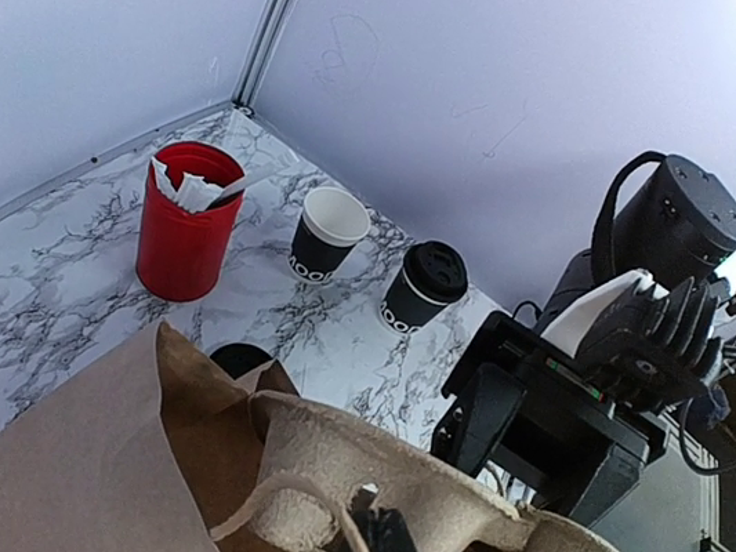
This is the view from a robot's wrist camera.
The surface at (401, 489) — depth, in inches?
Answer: 5.2 in.
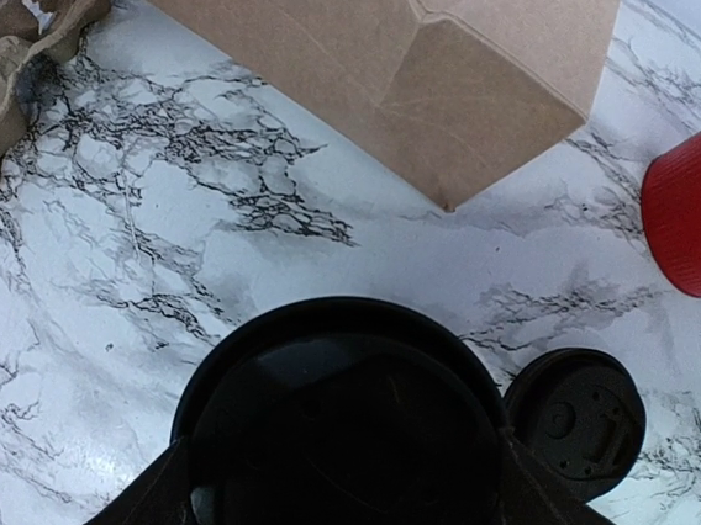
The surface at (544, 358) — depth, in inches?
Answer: 8.1 in.
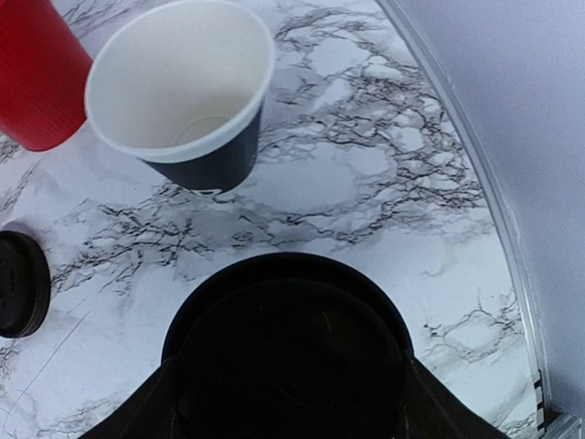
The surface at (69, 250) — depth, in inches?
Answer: 8.1 in.
